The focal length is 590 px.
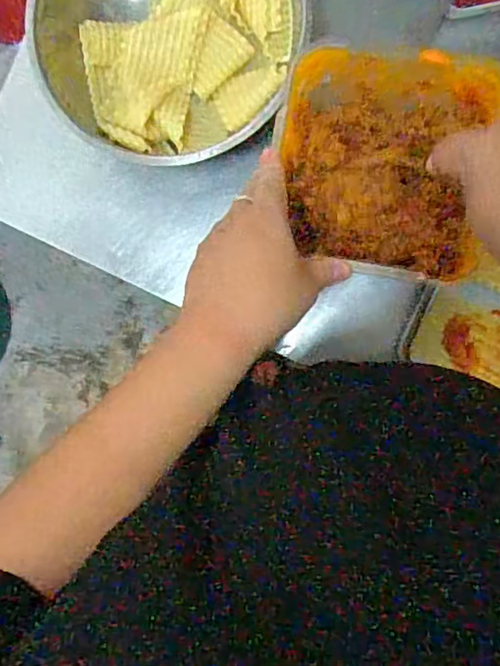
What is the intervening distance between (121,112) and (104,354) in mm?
934

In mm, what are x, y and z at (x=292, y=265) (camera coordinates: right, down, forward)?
(29, -46, 399)

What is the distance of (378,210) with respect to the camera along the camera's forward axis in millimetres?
469

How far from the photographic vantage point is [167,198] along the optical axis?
2.083ft

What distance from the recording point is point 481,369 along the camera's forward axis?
2.011ft

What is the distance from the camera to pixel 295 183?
49.2 centimetres

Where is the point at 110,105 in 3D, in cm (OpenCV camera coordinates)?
(-14.4, -23.5, 61.2)

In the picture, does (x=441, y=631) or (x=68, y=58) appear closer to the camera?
(x=441, y=631)

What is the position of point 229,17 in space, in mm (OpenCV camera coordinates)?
(-21, -322, 604)

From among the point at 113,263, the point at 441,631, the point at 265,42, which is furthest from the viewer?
the point at 113,263

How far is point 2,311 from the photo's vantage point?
132.7cm

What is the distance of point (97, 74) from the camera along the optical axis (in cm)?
61.7

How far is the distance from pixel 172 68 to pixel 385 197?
0.288 metres

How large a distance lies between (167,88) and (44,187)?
172 millimetres

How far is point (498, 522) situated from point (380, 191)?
9.99 inches

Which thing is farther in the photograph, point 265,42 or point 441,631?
point 265,42

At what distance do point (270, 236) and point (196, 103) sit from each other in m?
0.280

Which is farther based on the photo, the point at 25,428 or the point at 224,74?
the point at 25,428

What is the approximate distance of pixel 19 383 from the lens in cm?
135.5

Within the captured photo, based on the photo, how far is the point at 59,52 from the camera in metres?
0.606

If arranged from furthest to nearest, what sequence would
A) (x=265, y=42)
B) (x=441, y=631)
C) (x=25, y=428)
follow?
1. (x=25, y=428)
2. (x=265, y=42)
3. (x=441, y=631)

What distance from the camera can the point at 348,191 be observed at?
468mm

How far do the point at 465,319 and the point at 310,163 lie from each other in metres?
0.246
